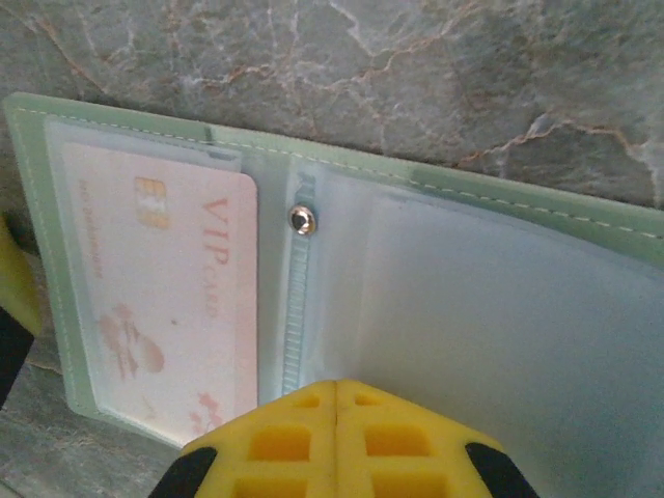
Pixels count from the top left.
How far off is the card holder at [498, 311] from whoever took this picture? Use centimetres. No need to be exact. 8
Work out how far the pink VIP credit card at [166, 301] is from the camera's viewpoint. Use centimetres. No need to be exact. 11
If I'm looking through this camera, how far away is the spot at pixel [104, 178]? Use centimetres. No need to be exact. 11
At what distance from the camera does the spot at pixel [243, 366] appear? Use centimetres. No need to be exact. 11
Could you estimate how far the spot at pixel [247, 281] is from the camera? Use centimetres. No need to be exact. 10
